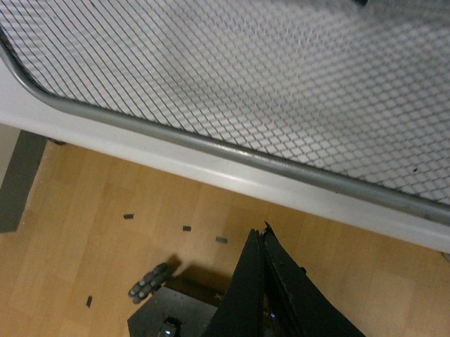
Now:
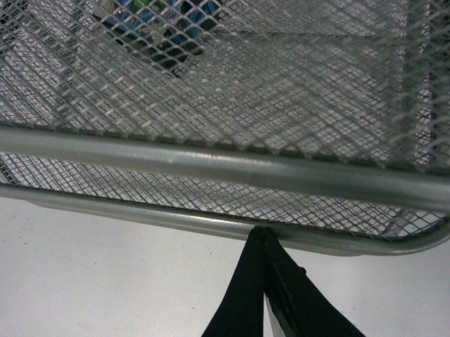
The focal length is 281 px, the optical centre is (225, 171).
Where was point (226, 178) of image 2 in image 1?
moved
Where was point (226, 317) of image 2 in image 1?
on the gripper
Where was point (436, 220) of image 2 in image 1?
out of view
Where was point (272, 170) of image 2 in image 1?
moved
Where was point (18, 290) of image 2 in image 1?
[123, 95]
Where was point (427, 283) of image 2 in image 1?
out of view
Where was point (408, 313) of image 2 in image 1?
out of view
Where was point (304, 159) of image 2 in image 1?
moved
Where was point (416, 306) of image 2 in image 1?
out of view
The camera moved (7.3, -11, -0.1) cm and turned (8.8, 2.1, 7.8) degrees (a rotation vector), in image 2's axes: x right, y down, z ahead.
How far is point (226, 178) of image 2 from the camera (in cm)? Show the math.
Match in image 1: it moved, so can't triangulate
Estimated depth ≈ 8.0 cm
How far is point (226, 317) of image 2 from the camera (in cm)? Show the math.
Match in image 1: it moves with the camera, so can't triangulate
Estimated depth ≈ 6.2 cm
